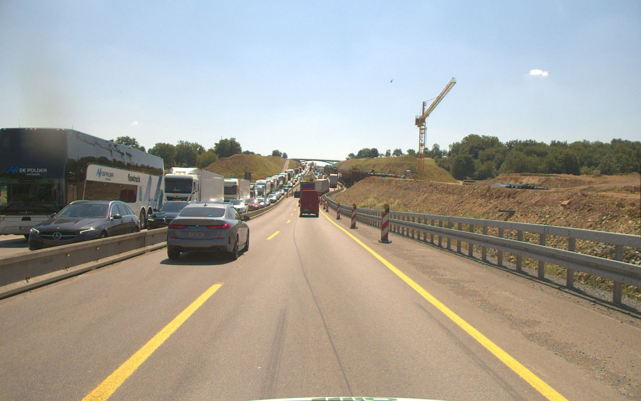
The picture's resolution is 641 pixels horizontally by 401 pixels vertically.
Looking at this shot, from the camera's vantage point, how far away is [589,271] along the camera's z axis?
9565mm

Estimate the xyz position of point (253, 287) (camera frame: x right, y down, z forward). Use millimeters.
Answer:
(-1303, 1557, 9748)

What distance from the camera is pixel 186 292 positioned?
29.8ft

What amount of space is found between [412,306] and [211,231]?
19.6ft

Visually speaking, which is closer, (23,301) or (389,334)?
(389,334)

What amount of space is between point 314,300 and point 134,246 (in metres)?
7.89

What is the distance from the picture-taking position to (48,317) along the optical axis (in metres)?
7.10

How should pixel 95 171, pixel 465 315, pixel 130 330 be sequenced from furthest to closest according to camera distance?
1. pixel 95 171
2. pixel 465 315
3. pixel 130 330

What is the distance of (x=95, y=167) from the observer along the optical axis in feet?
70.9

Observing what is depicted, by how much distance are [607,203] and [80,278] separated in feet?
74.5

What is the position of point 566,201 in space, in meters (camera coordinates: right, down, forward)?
(12.32, 0.22, 27.59)

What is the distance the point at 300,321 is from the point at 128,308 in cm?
257

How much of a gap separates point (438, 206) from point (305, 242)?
2991 cm

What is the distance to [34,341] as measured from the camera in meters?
5.86

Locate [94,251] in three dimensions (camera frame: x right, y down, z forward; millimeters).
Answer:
(-5045, 1124, 11780)

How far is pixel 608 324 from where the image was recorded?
7185 millimetres

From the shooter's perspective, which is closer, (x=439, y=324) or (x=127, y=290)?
(x=439, y=324)

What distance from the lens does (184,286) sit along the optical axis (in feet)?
32.1

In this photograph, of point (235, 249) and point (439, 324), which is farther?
point (235, 249)

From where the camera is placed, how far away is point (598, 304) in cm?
897

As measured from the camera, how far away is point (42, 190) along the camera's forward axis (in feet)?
66.6

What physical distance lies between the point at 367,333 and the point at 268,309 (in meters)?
1.93

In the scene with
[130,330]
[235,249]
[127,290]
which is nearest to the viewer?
[130,330]
